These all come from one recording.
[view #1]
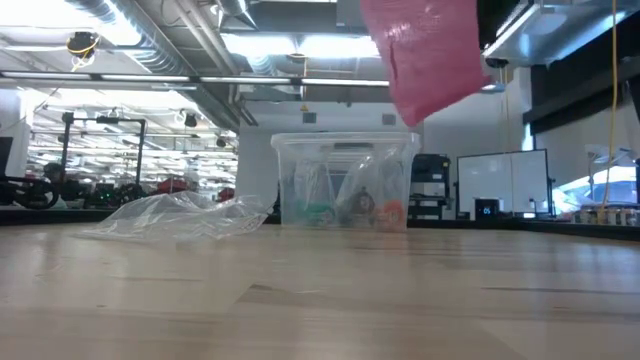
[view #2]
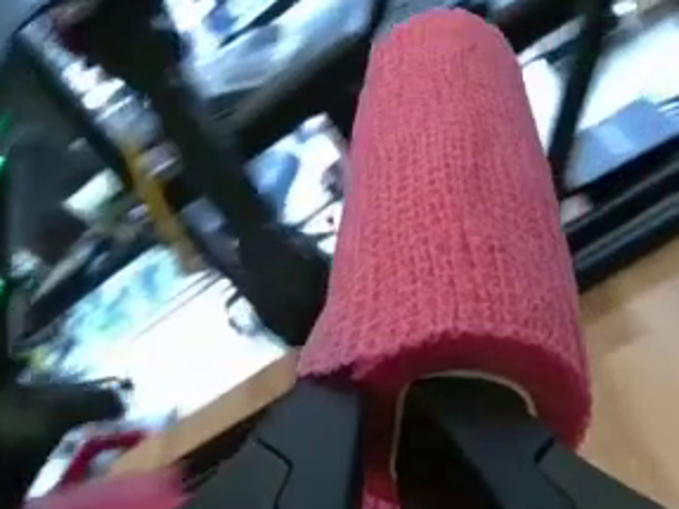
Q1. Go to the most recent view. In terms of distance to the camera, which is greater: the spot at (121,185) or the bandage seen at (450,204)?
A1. spot at (121,185)

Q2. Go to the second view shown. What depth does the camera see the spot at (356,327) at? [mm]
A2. 97

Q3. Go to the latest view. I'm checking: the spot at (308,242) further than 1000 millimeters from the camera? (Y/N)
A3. N

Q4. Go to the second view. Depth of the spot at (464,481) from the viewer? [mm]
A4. 71

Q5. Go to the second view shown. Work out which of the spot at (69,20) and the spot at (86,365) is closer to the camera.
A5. spot at (69,20)

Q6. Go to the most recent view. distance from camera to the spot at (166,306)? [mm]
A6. 3886

